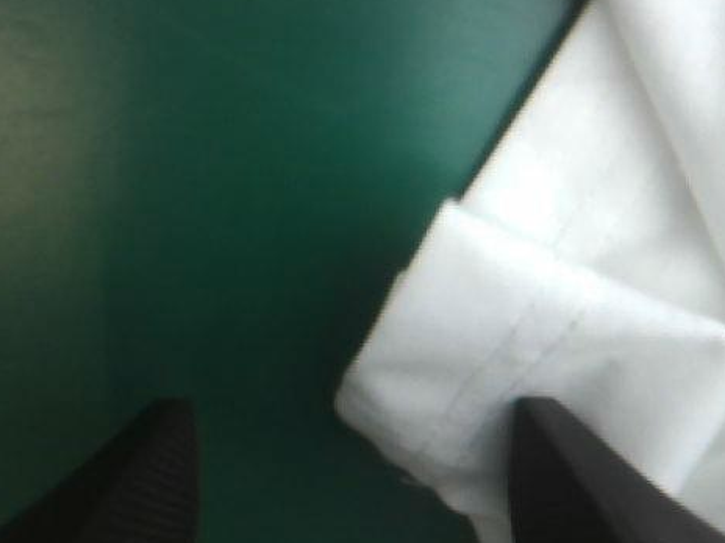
**Question:** What depth does the camera see the surface at x=22, y=408 at? Tell me briefly.
**Answer:** About 13.9 cm from the camera.

**Question:** What depth does the camera see the surface at x=400, y=478 at? Tell me briefly.
**Answer:** About 14.5 cm from the camera.

**Question:** What depth does the camera see the surface at x=428, y=39 at? Tell me briefly.
**Answer:** About 12.0 cm from the camera.

**Question:** What depth does the camera see the surface at x=474, y=495 at? Tell me briefly.
**Answer:** About 13.3 cm from the camera.

**Question:** What depth does the camera see the surface at x=285, y=542 at? Tell me briefly.
**Answer:** About 15.0 cm from the camera.

**Question:** What depth does the camera see the surface at x=564, y=11 at? Tell me briefly.
**Answer:** About 11.8 cm from the camera.

